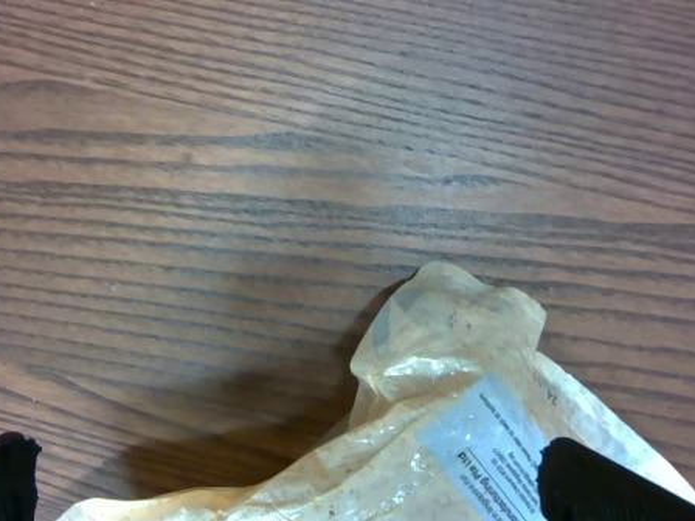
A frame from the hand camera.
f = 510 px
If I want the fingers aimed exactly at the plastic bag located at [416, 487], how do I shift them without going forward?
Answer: Right: 34 mm, down: 47 mm
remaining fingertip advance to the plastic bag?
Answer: 37 mm
